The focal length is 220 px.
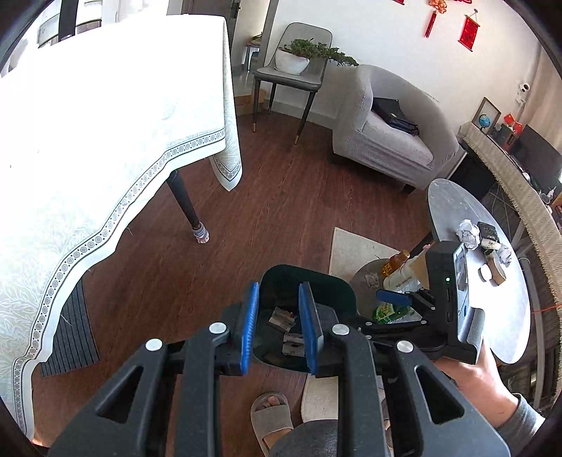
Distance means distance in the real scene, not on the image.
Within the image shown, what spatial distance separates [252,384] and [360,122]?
3.994 ft

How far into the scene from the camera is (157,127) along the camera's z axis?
0.856ft

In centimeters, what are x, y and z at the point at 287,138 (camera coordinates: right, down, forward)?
(6.0, -64.3, 137.3)

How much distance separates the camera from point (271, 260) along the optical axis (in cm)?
79.8

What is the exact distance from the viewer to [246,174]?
105.8cm

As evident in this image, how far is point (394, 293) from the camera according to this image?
10.48 inches

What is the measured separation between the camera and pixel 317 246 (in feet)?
2.866

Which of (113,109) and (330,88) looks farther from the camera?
(330,88)

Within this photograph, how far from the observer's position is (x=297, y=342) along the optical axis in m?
0.618

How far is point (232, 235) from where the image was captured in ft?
2.708

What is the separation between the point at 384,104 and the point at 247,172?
1.017 metres

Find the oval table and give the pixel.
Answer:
(505,317)

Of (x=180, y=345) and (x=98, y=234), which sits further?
(x=98, y=234)

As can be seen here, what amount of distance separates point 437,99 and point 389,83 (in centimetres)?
46.6

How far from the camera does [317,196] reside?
3.480 feet

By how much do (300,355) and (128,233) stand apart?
2.599ft

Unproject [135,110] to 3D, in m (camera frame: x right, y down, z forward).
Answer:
(-0.186, -0.158, 0.200)

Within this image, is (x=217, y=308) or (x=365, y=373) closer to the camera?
(x=365, y=373)
